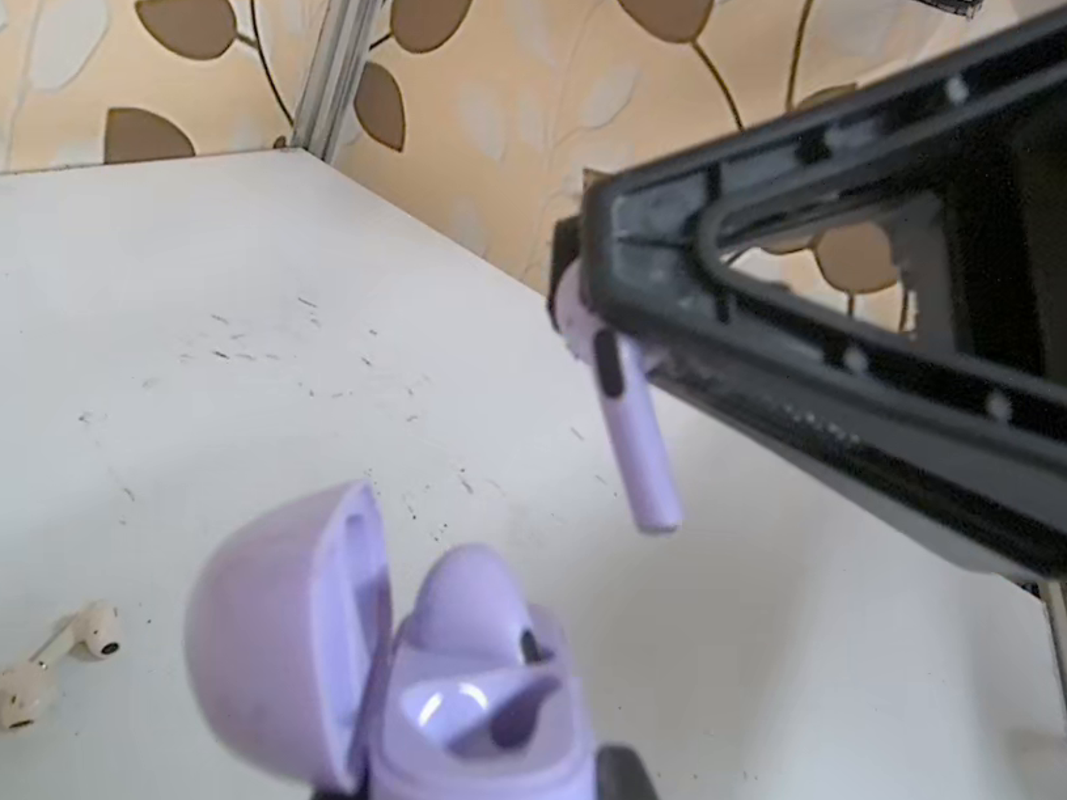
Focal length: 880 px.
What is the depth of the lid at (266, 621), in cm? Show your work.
True span: about 1.9 cm
Endpoints: (189, 607), (386, 644)
Span in pixels = sqrt((386 - 189)^2 + (644 - 607)^2) = 200 px
Depth = focal length * true span / span in pixels = 880 * 1.9 / 200 = 8.4 cm
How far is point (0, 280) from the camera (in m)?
0.48
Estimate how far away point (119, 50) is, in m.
0.65
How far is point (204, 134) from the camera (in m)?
0.77
